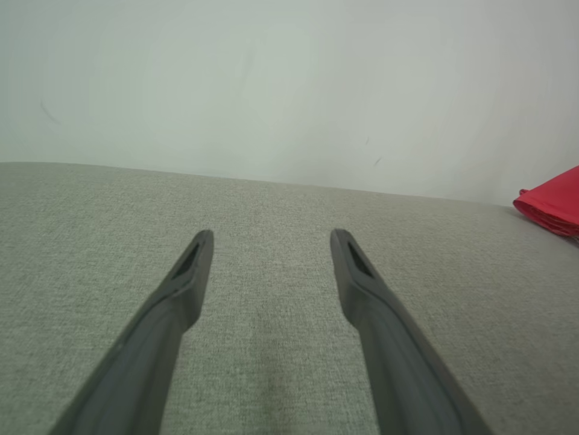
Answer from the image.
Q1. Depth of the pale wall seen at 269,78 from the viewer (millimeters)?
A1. approx. 450 millimeters

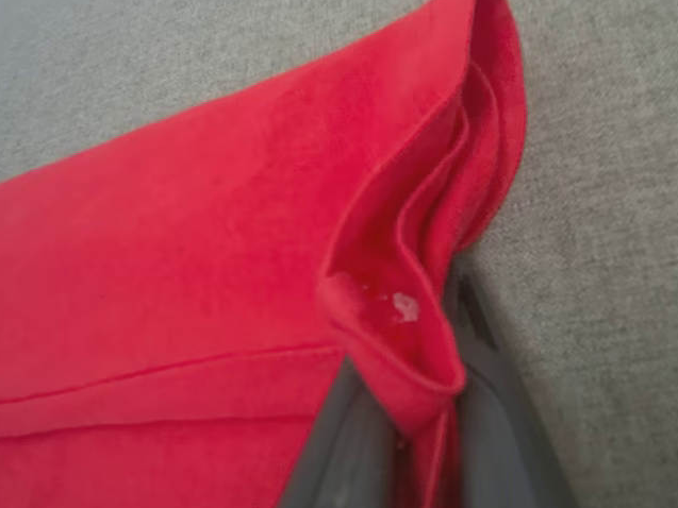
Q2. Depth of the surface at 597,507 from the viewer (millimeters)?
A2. approx. 74 millimeters

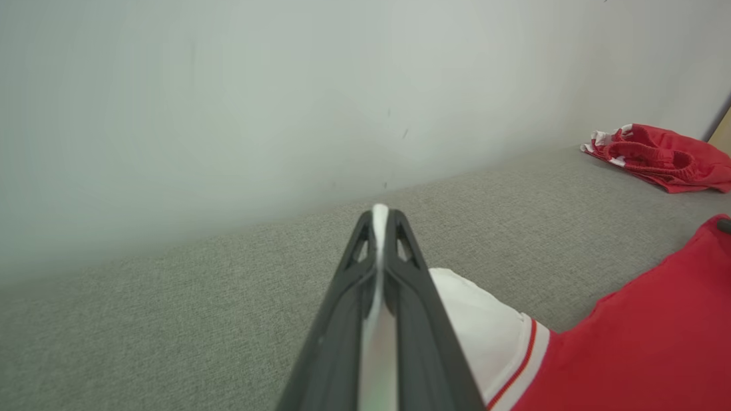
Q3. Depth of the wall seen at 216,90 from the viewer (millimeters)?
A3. approx. 331 millimeters

